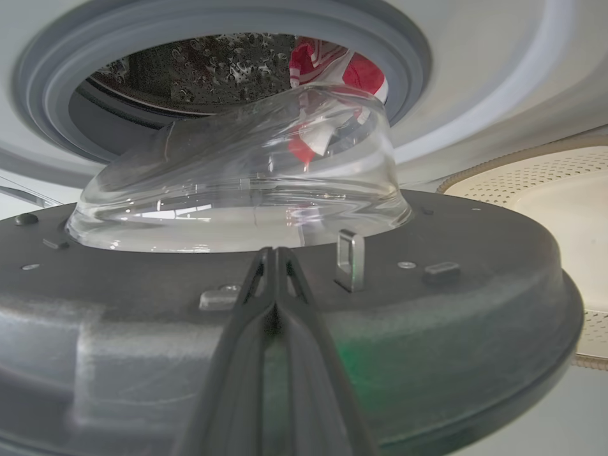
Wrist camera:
### Depth of pixel x=393, y=27 from the viewer? Use inches.
6.9

### what depth is pixel x=107, y=89 at
Use inches.
10.6

### How far away from the viewer does pixel x=48, y=178 sit? Use inches.
10.7

### Which sits closer to the camera, pixel x=520, y=61 or pixel x=591, y=266, in this frame?
pixel x=520, y=61

### what's the real distance pixel x=41, y=170 to pixel x=580, y=237
Use inches.
24.4

